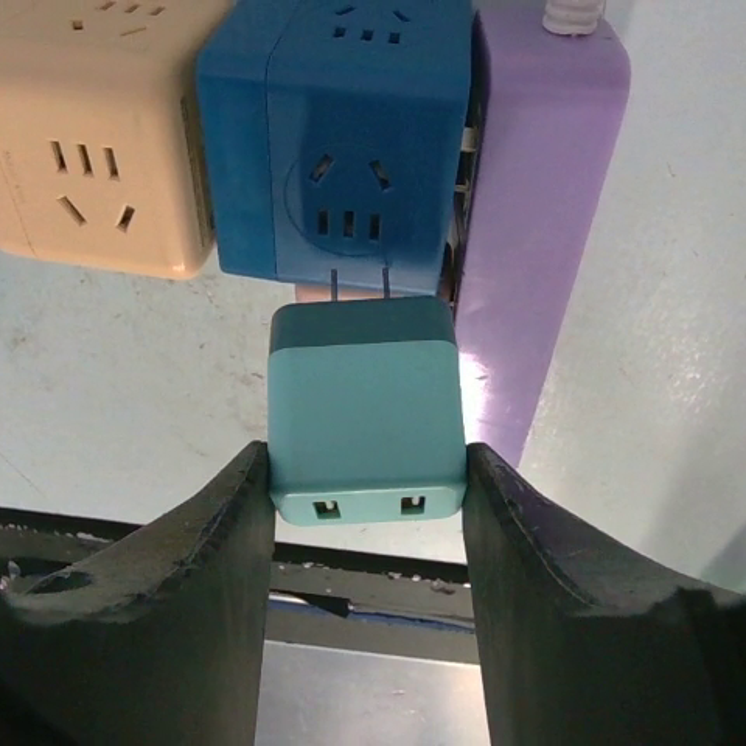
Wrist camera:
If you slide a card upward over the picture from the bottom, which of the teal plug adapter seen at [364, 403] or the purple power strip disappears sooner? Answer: The teal plug adapter
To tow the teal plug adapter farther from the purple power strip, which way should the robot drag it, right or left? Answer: Left
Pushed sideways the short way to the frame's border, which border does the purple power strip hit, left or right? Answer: Right
